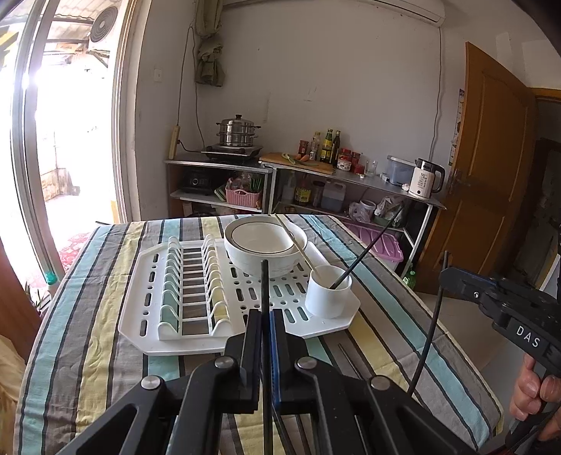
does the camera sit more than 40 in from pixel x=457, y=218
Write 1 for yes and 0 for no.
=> 1
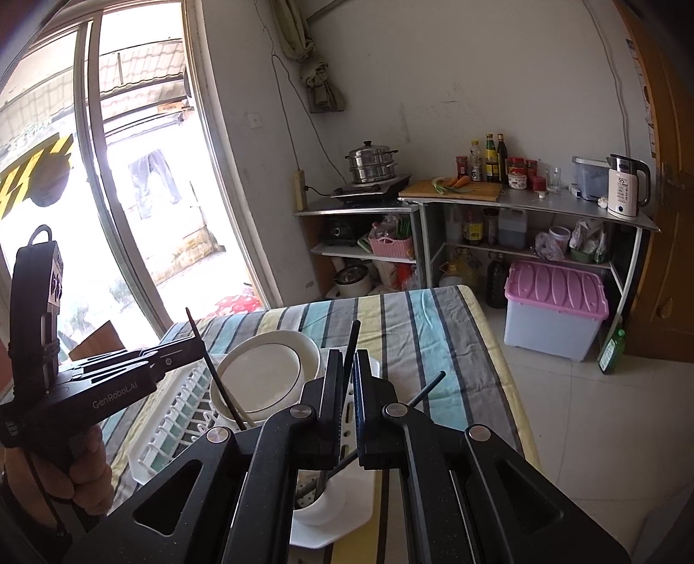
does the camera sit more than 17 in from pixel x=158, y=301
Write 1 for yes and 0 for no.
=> 1
